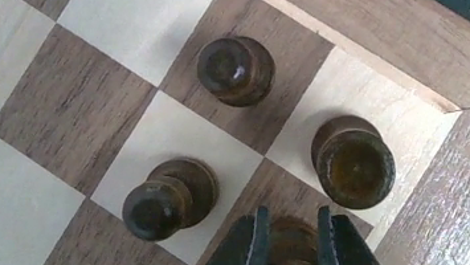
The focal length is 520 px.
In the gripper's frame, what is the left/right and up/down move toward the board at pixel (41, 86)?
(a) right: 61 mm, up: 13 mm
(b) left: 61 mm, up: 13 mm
b
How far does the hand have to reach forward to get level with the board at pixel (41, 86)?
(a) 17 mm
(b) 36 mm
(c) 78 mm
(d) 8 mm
b
